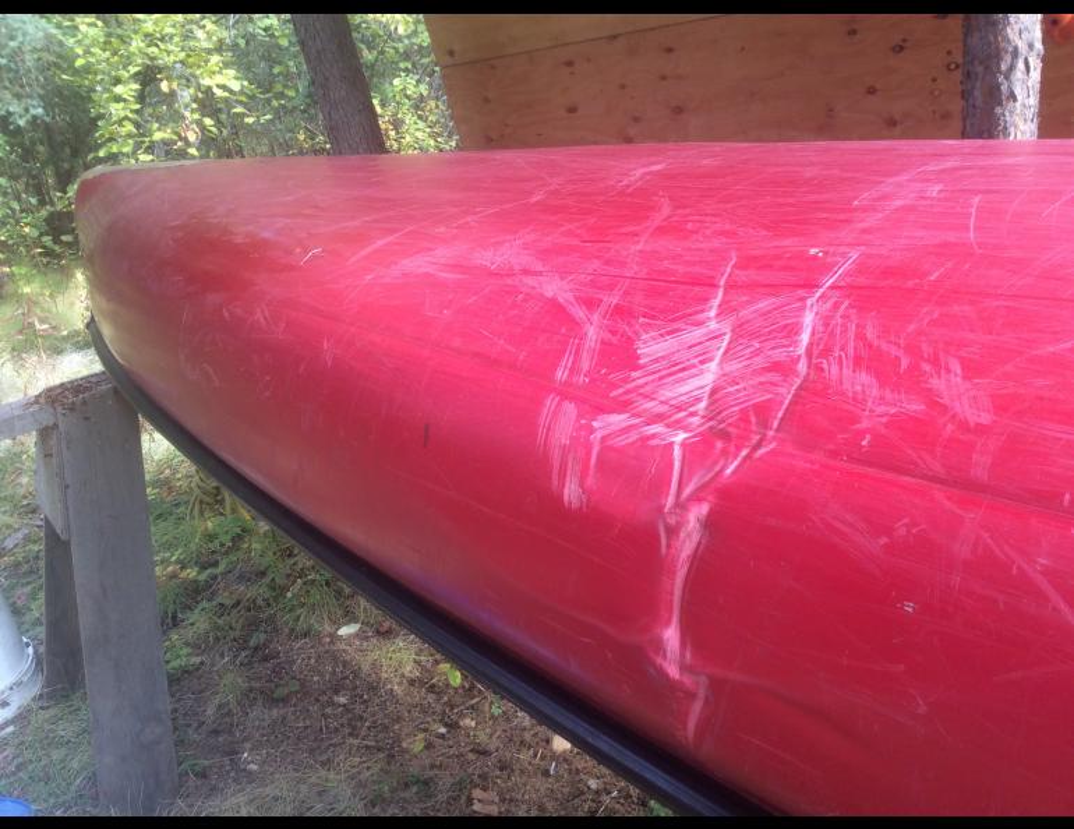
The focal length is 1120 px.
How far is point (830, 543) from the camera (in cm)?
114.1
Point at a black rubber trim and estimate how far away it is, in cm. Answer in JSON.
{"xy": [456, 637], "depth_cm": 138.1}
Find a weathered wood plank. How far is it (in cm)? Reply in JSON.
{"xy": [117, 595], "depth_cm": 184.0}
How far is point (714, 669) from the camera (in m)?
1.183
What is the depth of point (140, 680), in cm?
185.8
